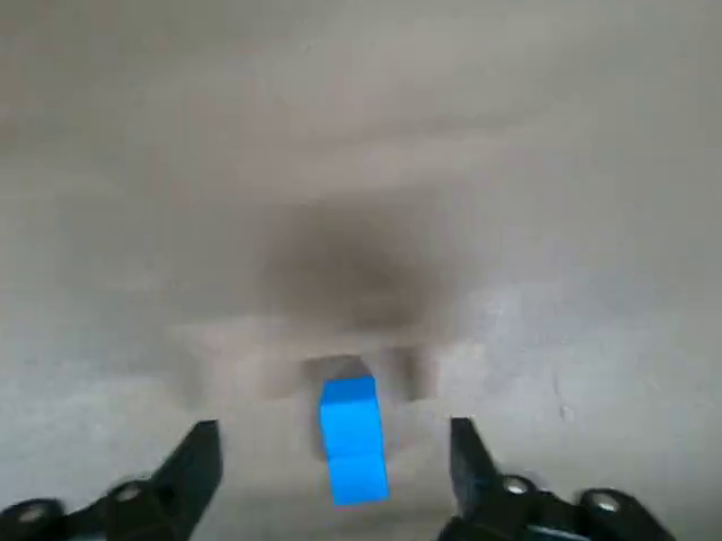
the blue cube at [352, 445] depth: 0.144 m.
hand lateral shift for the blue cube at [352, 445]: 0.005 m to the right.
